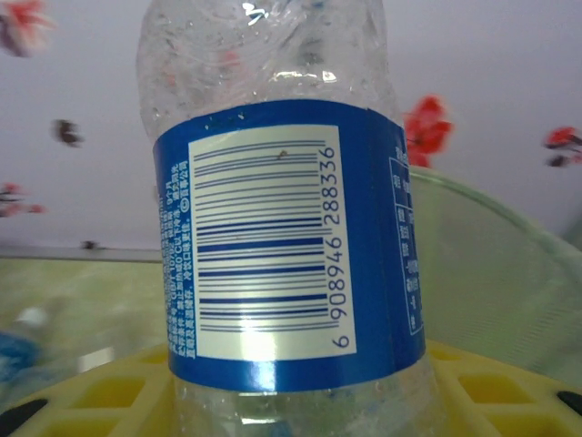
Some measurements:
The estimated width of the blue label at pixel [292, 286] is 2.0 inches.
